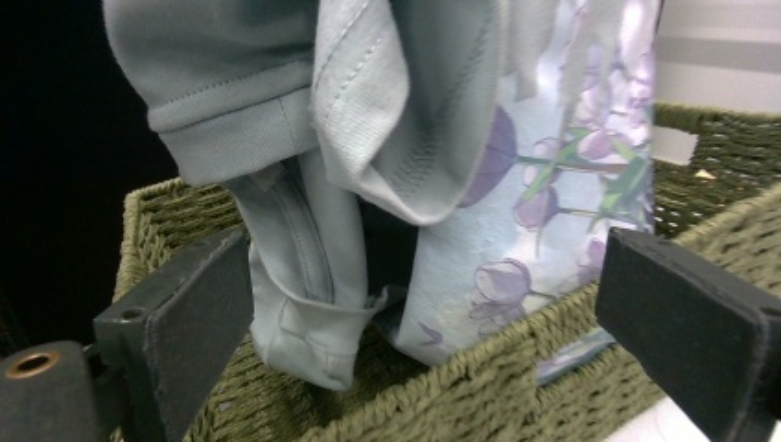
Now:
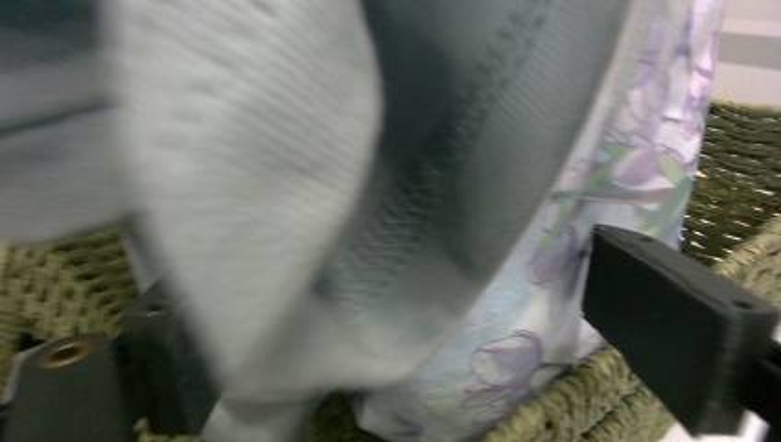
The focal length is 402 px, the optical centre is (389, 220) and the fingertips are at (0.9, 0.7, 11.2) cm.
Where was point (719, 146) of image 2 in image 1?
[724, 150]
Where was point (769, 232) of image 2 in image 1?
[727, 211]
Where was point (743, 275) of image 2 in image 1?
[701, 242]
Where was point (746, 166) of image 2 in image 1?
[749, 168]
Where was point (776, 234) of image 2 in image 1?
[733, 213]
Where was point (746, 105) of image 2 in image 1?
[745, 113]
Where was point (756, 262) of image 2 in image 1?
[714, 234]
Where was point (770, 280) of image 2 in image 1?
[746, 257]
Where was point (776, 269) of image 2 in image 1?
[744, 245]
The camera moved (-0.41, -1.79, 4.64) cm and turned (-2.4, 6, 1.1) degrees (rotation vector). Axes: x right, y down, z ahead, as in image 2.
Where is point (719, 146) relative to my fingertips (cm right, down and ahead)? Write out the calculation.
Same point in image 1: (724, 150)
Lens distortion: small
Corrected for the turn = (724, 150) rotated by (2.4, -6, -1.1) degrees = (659, 133)
Shift in x = 659 − 719 = -60 px
Pixels from centre = 659 − 389 = 270 px
Depth = (focal length × move right − pixels from centre × move ahead) ÷ shift = (402 × (-0.41) − 270 × 4.64) ÷ (-60) = (-164.82 − 1252.8) ÷ (-60) = -1417.62 ÷ (-60) = 23.6 cm
Right of the camera ≈ 19.6 cm
Down from the camera ≈ -4.4 cm
From the fingertips = (right, down, depth) − fingertips = (19.6, -4.4, 23.6) − (0.9, 0.7, 11.2) = (18.7, -5.1, 12.4) cm
Would closing now pinch that exact spot? no
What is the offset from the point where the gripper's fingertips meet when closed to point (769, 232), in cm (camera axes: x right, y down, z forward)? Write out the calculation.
Same point in image 1: (727, 211)
Lens distortion: small
Corrected for the turn = (727, 211) rotated by (2.4, -6, -1.1) degrees = (661, 190)
Shift in x = 661 − 769 = -108 px
Pixels from centre = 661 − 389 = 272 px
Depth = (focal length × move right − pixels from centre × move ahead) ÷ shift = (402 × (-0.41) − 272 × 4.64) ÷ (-108) = (-164.82 − 1262.08) ÷ (-108) = -1426.9 ÷ (-108) = 13.2 cm
Right of the camera = (x − centre x) × depth ÷ focal length = (769 − 389) × 13.2 ÷ 402 = 12.5 cm
Down from the camera = (y − centre y) × depth ÷ focal length = (232 − 220) × 13.2 ÷ 402 = 0.4 cm
From the fingertips = (right, down, depth) − fingertips = (12.5, 0.4, 13.2) − (0.9, 0.7, 11.2) = (11.6, -0.3, 2.0) cm
Would closing now pinch that exact spot? no
